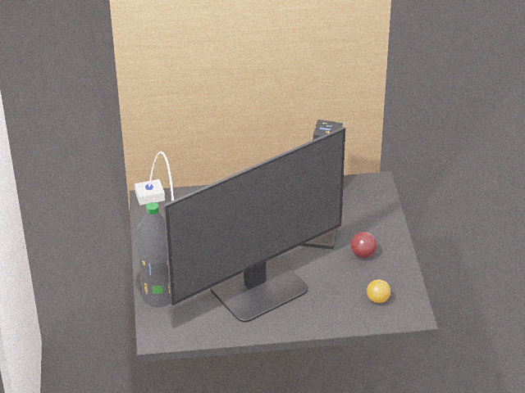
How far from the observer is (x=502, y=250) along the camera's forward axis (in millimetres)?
4453

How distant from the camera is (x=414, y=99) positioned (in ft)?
16.840

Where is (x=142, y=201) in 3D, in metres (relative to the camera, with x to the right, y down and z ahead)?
(-0.342, 0.013, 3.702)

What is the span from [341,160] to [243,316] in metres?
0.477

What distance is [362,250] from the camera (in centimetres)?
349.3

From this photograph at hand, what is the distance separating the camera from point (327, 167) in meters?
3.327

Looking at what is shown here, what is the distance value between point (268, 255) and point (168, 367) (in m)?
0.826

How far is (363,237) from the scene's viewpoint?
3.498 meters

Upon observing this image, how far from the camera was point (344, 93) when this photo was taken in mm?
3878

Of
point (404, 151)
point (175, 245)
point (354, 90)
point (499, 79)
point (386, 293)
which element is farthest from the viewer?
point (499, 79)

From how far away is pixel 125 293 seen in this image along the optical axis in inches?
169.27

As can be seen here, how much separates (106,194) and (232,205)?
1.580 m

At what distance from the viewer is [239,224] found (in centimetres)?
324.6

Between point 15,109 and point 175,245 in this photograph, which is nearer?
point 175,245

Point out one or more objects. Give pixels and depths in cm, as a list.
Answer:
- bottle (153, 258): 328.3 cm
- ball (363, 245): 349.0 cm

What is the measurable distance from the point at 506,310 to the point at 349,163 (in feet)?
2.386

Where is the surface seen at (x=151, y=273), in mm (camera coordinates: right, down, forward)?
(-284, 196, 3317)

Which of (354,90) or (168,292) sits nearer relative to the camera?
(168,292)
